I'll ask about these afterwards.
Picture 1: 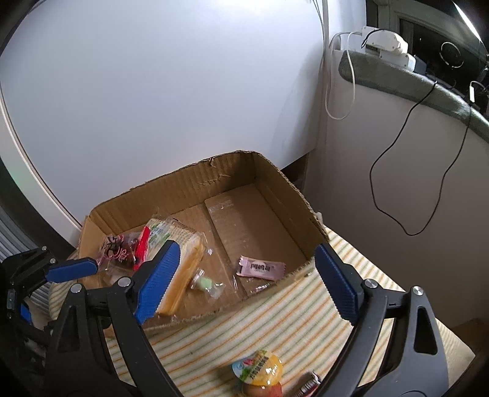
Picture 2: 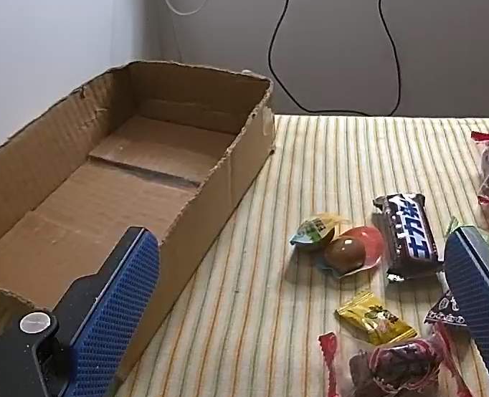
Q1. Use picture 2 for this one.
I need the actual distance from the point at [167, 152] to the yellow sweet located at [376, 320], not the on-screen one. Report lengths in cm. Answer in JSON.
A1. {"result_cm": 23.1}

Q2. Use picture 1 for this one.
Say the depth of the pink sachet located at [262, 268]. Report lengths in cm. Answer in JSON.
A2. {"result_cm": 18.5}

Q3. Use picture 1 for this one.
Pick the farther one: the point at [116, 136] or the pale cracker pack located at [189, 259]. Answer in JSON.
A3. {"result": "point at [116, 136]"}

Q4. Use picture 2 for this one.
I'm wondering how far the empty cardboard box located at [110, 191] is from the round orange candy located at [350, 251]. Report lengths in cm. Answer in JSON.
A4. {"result_cm": 19.4}

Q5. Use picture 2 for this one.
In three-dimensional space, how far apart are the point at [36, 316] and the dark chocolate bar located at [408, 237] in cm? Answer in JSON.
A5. {"result_cm": 24.0}

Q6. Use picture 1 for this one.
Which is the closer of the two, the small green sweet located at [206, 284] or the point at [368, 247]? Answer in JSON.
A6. {"result": "small green sweet located at [206, 284]"}

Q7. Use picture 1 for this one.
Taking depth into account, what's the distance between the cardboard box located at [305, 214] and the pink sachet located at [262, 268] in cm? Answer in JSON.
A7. {"result_cm": 7.2}

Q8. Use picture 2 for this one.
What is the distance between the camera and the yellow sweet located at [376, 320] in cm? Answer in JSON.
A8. {"result_cm": 24.0}

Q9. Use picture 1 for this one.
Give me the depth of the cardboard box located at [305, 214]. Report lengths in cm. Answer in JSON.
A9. {"result_cm": 17.3}

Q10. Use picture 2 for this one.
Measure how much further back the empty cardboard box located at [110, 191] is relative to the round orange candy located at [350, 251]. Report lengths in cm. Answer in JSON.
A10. {"result_cm": 7.4}

